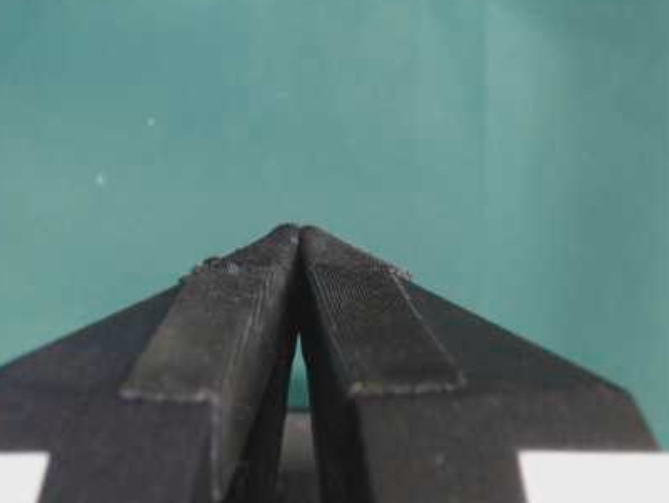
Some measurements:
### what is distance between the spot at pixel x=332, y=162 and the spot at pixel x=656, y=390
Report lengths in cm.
~17.5 cm

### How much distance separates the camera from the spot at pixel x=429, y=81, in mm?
~443 mm

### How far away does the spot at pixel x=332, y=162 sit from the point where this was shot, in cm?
~44.7 cm

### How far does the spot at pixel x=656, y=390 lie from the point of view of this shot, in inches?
~18.7 in

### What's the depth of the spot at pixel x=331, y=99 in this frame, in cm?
~44.2 cm

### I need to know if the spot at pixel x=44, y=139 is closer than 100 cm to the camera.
yep

